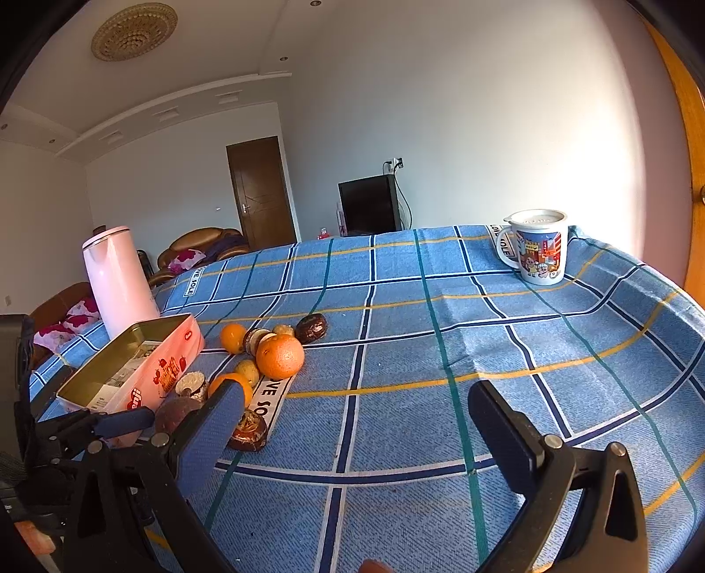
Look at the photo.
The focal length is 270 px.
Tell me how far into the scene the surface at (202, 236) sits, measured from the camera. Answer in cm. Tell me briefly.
The distance between the lens and the surface at (202, 236) is 343.4 cm.
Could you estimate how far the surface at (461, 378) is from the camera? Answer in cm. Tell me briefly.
Relative to the camera, the surface at (461, 378) sits at a depth of 20.0 cm.
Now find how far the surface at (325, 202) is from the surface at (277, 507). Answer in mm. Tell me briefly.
distance from the surface at (277, 507) to the surface at (325, 202) is roughly 3232 mm
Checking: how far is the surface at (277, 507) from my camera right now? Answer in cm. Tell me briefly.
From where the picture was taken, the surface at (277, 507) is about 12.3 cm away.
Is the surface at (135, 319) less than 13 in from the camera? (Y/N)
N.
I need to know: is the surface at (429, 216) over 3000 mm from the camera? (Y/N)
N.
